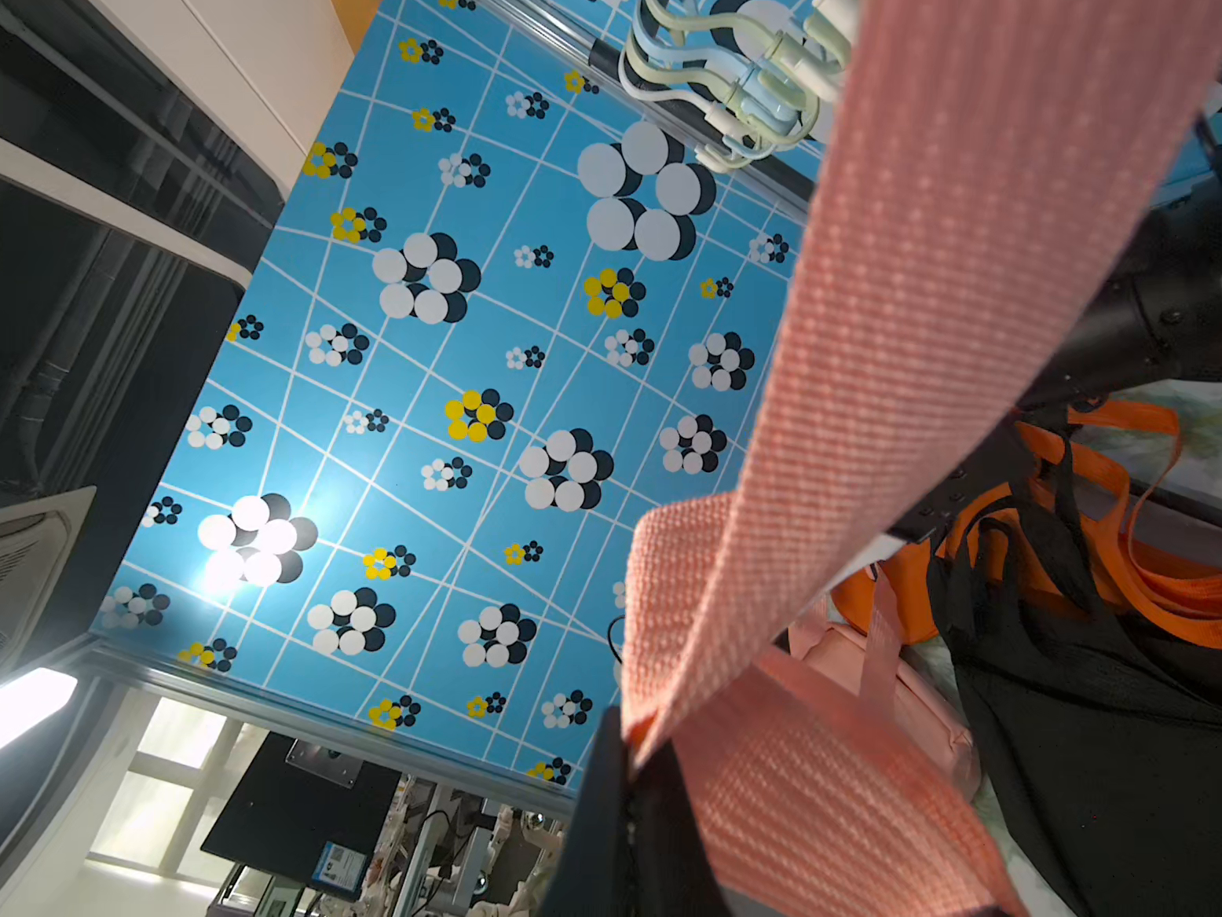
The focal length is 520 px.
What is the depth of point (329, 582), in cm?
79.6
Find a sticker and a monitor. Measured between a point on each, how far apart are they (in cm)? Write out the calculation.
Sticker: at (341, 864), depth ≈ 81.0 cm
Monitor: at (284, 814), depth ≈ 81.6 cm
Gap in the image plane ≈ 11.4 cm
Depth gap = 81.6 − 81.0 = 0.6 cm
Distance = √(gap in the image plane² + depth gap²) = √(11.4² + 0.6²) = 11.4 cm
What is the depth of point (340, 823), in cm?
84.8
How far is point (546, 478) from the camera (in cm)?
86.4
